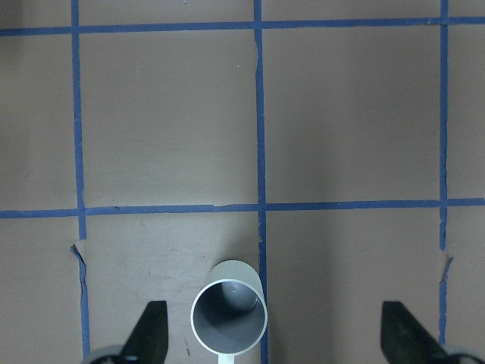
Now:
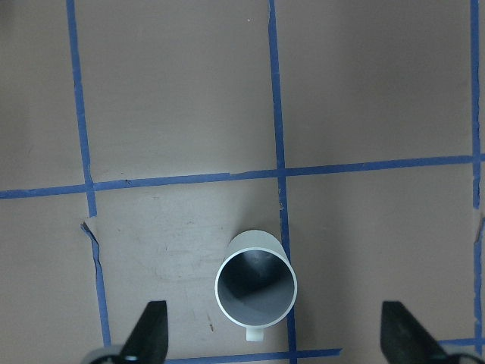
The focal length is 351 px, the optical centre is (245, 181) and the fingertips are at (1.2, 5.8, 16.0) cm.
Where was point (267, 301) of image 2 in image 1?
[240, 330]
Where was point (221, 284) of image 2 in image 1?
[198, 311]
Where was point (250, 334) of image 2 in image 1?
[221, 362]
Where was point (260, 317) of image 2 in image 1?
[232, 345]
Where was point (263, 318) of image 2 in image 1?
[234, 347]
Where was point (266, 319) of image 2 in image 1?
[237, 348]
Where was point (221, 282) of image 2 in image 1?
[198, 309]
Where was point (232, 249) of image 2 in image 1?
[210, 278]
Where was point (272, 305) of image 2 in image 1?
[244, 334]
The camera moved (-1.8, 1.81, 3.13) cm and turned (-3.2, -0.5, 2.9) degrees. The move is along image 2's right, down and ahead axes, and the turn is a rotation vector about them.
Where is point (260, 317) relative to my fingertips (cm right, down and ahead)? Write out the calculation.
Match in image 1: (232, 345)
Lens distortion: small
With the camera's turn undone = (232, 345) rotated by (3.2, 0.5, -2.9) degrees = (243, 322)
Disparity in x = 243 - 260 = -17 px
Pixels from centre = 243 - 245 = -2 px
Depth = (focal length · move right - pixels from centre · move ahead) / disparity = (351 · (-1.8) - (-2) · 3.13) / (-17) = (-631.8 - (-6.26)) / (-17) = -625.54 / (-17) = 36.8 cm
Right of the camera = (x - centre x) · depth / focal length = (260 - 245) · 36.8 / 351 = 1.6 cm
Down from the camera = (y - centre y) · depth / focal length = (317 - 181) · 36.8 / 351 = 14.3 cm
Offset = (right, down, depth) - fingertips = (1.6, 14.3, 36.8) - (1.2, 5.8, 16.0) = (0.4, 8.5, 20.8) cm
Between the fingers? no
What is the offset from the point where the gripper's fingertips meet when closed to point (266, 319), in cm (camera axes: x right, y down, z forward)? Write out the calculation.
Match in image 1: (237, 348)
Lens distortion: small
With the camera's turn undone = (237, 348) rotated by (3.2, 0.5, -2.9) degrees = (248, 325)
Disparity in x = 248 - 266 = -18 px
Pixels from centre = 248 - 245 = 3 px
Depth = (focal length · move right - pixels from centre · move ahead) / disparity = (351 · (-1.8) - 3 · 3.13) / (-18) = (-631.8 - 9.39) / (-18) = -641.19 / (-18) = 35.6 cm
Right of the camera = (x - centre x) · depth / focal length = (266 - 245) · 35.6 / 351 = 2.1 cm
Down from the camera = (y - centre y) · depth / focal length = (319 - 181) · 35.6 / 351 = 14.0 cm
Offset = (right, down, depth) - fingertips = (2.1, 14.0, 35.6) - (1.2, 5.8, 16.0) = (0.9, 8.2, 19.6) cm
Between the fingers? no
